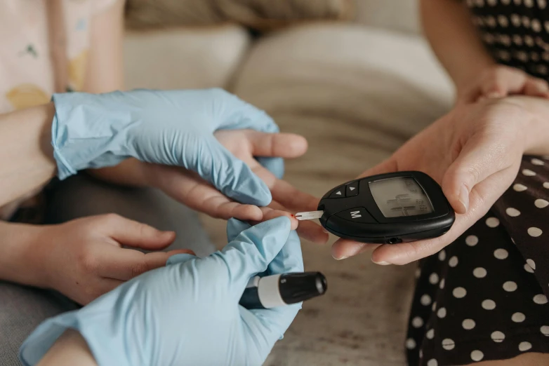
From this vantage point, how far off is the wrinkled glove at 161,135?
About 513 millimeters.
